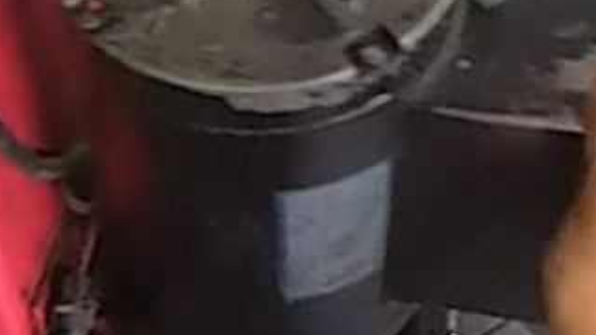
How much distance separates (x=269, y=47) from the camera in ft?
1.379

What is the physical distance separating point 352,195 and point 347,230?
1.9 cm

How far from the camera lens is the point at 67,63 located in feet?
1.909

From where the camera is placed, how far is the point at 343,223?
478 mm

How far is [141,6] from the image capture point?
43.5 centimetres

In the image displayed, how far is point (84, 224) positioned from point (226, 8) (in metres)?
0.200

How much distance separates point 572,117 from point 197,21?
5.53 inches

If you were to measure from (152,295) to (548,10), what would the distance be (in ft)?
0.779

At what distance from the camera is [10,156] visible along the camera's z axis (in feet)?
1.649

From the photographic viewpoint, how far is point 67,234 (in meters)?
0.591

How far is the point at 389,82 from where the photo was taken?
42.2 cm

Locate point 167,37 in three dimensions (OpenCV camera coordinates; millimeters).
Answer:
(-47, -46, 423)

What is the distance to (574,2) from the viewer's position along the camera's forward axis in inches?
18.68

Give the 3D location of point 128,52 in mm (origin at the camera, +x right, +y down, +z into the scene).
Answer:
(-59, -40, 415)

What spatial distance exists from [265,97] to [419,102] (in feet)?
0.210

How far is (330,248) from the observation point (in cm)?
48.8

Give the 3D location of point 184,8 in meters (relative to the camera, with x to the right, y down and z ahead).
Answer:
(-0.041, -0.058, 0.431)
